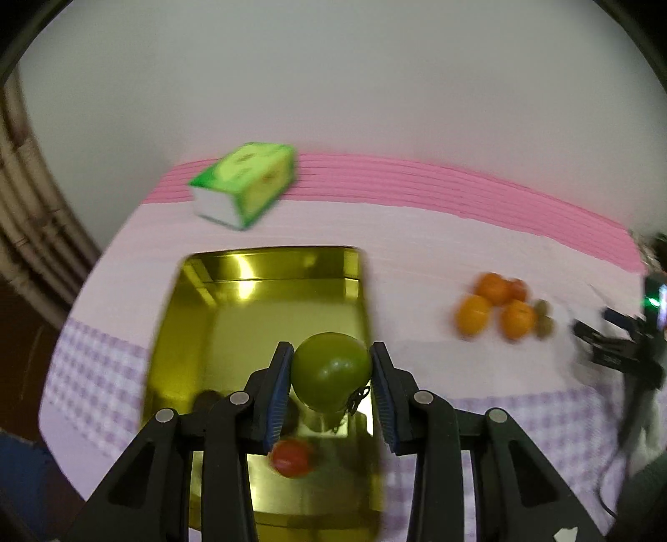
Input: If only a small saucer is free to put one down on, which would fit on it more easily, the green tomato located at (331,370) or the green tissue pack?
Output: the green tomato
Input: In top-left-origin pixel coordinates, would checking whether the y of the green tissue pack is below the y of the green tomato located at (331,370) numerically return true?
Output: yes
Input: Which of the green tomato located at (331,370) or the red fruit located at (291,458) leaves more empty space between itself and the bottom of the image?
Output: the green tomato
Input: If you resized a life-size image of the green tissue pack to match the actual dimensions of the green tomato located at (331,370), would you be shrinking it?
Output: yes
